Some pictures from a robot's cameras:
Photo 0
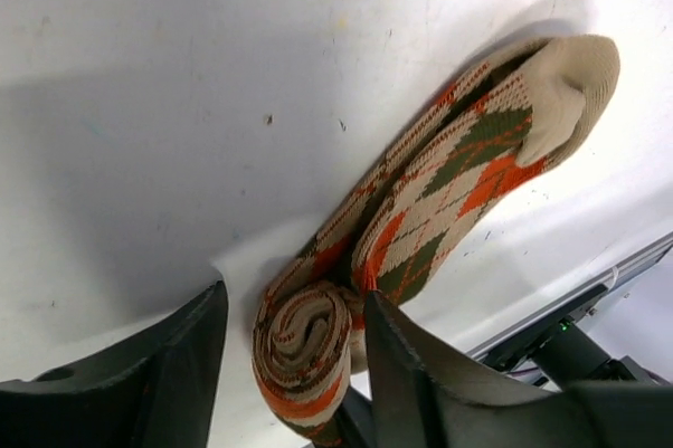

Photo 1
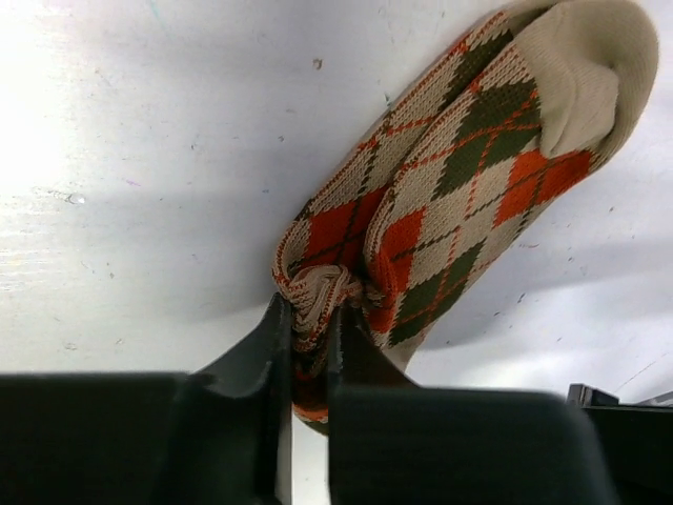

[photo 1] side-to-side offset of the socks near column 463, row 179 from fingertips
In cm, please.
About 5.2 cm right, I think.
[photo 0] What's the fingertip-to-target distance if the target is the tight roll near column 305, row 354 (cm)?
Looks like 2.1 cm.
